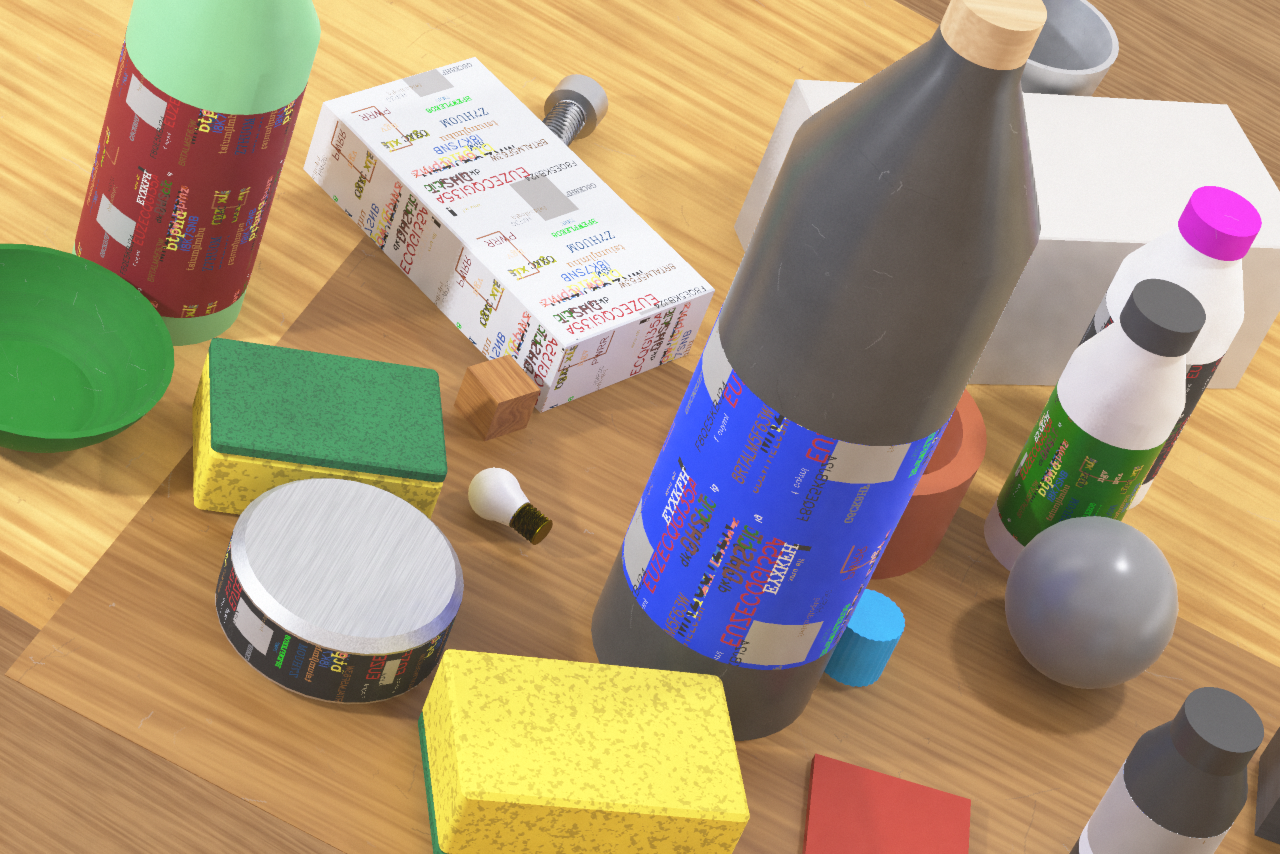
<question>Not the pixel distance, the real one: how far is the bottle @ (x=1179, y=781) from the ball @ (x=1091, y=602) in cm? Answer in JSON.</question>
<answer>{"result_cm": 11}</answer>
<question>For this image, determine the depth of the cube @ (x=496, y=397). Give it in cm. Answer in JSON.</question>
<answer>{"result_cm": 128}</answer>
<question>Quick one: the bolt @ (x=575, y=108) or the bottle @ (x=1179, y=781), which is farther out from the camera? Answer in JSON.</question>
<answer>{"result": "bolt"}</answer>
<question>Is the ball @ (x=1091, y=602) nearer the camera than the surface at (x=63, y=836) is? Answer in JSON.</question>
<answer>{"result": true}</answer>
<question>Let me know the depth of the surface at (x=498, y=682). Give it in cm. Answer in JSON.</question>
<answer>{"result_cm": 115}</answer>
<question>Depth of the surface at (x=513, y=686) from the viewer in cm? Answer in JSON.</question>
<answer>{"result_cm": 115}</answer>
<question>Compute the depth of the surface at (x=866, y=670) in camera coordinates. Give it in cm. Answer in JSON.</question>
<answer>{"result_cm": 125}</answer>
